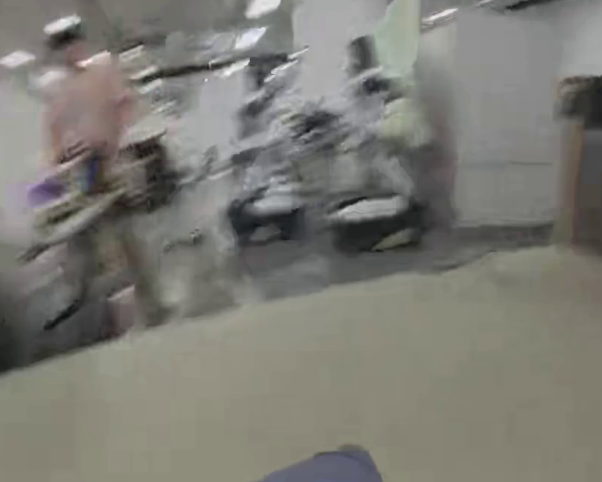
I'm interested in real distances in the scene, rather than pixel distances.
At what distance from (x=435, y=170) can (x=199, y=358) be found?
3097mm

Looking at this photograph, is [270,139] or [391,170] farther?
[270,139]

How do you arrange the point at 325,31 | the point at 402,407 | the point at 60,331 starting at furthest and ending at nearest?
1. the point at 325,31
2. the point at 60,331
3. the point at 402,407

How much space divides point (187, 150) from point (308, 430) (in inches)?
265.96

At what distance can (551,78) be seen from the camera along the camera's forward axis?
116.49 inches

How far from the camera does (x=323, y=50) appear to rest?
5.46m

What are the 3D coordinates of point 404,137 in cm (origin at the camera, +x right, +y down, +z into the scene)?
(86.1, -92.1, 360.5)

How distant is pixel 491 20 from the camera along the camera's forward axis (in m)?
2.83

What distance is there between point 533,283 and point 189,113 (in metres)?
6.65

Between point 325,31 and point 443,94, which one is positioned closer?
point 443,94

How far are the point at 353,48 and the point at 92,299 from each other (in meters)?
2.51

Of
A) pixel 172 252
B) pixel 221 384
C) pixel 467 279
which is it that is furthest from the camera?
pixel 172 252

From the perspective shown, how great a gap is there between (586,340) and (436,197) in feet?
9.78

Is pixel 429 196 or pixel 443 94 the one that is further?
pixel 429 196

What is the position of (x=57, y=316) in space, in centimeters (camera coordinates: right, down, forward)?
(-69.4, 17.2, 108.6)

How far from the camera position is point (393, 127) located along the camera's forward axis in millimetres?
3267

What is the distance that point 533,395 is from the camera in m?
0.48

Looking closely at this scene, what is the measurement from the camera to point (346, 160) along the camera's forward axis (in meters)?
3.84

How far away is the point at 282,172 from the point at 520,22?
97.36 inches

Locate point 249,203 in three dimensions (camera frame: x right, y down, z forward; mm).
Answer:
(-453, -339, 3799)

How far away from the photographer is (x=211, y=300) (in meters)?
2.61

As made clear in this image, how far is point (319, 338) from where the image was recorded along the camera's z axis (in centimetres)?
73.2

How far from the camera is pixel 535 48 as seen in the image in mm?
2894
